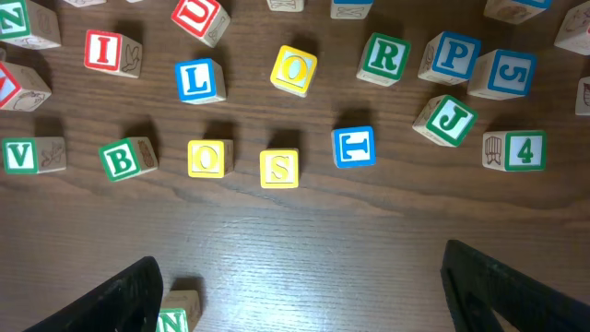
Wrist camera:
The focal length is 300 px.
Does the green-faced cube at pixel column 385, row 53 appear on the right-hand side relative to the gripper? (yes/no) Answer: Yes
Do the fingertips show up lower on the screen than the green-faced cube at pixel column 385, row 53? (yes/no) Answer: Yes.
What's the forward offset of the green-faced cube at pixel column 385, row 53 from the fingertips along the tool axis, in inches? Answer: It's 6.6 inches.
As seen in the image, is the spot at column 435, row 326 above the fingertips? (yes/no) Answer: No.
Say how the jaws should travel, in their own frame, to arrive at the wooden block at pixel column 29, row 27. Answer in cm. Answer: The gripper should go 21.2 centimetres to the left, 7.3 centimetres up and 19.0 centimetres forward.
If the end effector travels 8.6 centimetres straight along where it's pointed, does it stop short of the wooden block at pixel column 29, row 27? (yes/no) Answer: Yes
